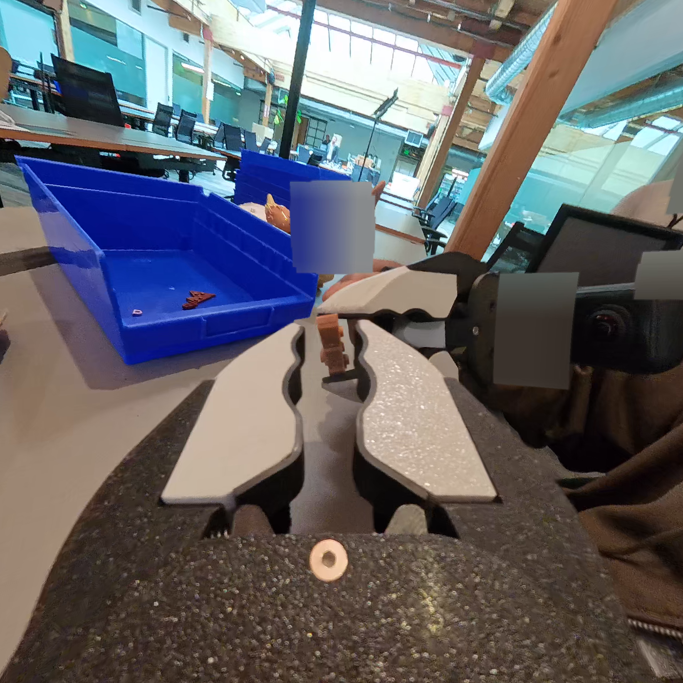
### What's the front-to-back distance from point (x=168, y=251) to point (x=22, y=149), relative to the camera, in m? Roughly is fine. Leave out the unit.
0.93

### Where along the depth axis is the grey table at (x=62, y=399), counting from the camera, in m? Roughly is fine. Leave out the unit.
0.22

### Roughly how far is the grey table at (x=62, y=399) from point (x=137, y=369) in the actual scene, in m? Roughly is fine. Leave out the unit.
0.06

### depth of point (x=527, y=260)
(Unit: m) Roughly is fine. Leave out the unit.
1.61

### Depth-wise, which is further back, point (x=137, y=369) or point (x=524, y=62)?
point (x=524, y=62)

